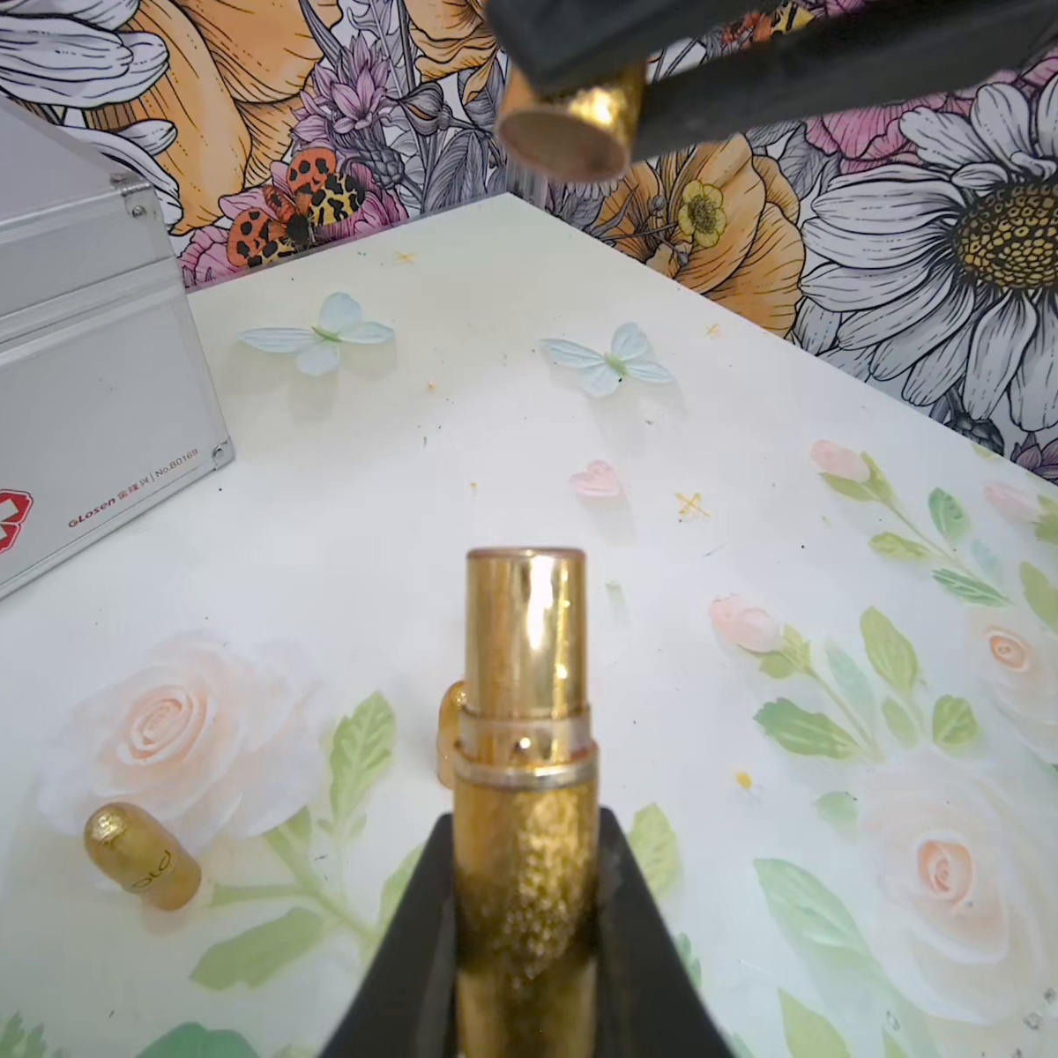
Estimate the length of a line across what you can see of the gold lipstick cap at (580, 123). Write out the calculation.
Physical size ≈ 2.0 cm
Opposite edges: (495, 127), (638, 121)
Apparent size = √((638 − 495)² + (127 − 121)²) = 143 px
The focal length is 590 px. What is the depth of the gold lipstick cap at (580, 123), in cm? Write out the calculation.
Distance from the camera = focal length × physical size / apparent size = 590 × 2.0 / 143 = 8.3 cm
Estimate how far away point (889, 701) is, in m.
0.334
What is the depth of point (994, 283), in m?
0.501
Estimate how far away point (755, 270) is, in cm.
63.9
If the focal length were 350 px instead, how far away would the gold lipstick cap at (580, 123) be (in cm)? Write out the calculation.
Distance from the camera = focal length × physical size / apparent size = 350 × 2.0 / 143 = 4.9 cm
